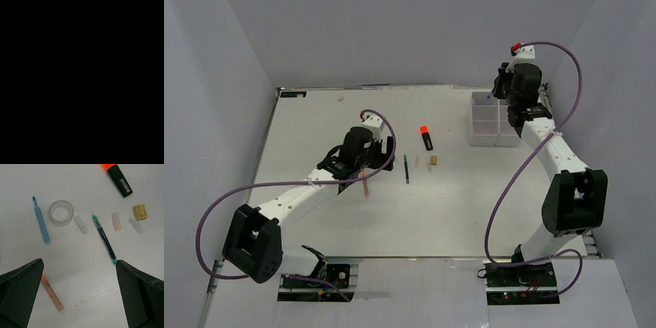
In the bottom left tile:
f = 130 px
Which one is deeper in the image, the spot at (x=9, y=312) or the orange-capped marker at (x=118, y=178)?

the orange-capped marker at (x=118, y=178)

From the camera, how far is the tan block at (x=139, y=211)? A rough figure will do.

295 mm

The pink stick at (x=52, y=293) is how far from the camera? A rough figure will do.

265 mm

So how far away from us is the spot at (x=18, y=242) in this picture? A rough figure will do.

278 mm

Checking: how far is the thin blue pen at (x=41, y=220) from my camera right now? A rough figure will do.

278 mm

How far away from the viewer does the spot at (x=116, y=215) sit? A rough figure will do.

299 mm

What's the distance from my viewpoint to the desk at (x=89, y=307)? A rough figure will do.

275 mm

